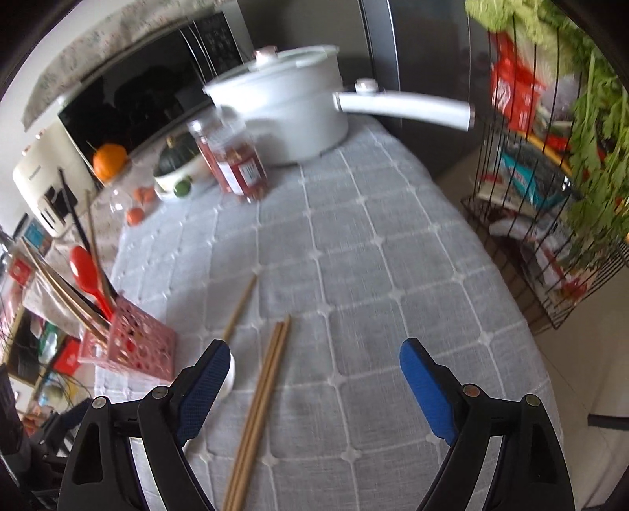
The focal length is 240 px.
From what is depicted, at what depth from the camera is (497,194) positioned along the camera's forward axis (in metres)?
0.307

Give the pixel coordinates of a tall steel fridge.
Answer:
[417, 58]

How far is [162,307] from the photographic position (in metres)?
0.285

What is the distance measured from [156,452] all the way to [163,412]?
0.061ft

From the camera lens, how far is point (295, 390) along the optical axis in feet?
0.664

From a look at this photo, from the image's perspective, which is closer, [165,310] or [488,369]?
[488,369]

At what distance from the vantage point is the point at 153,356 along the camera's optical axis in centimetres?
21.2

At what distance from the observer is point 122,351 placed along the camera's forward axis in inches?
6.65

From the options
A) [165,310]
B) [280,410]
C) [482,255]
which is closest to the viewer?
[280,410]

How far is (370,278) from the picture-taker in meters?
0.245

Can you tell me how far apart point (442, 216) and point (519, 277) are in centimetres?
21.0

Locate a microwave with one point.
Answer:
[129,106]

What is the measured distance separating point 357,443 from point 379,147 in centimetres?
41.3

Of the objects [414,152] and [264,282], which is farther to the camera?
[414,152]

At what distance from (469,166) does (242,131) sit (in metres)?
0.851

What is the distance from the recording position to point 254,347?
233 mm

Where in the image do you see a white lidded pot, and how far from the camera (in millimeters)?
(283,106), 276 millimeters

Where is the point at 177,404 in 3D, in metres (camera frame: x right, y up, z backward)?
(-0.047, -0.043, -0.063)

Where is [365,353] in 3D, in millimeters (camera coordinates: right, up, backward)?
(44, -69, -208)

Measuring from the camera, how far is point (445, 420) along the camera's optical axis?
0.063 metres
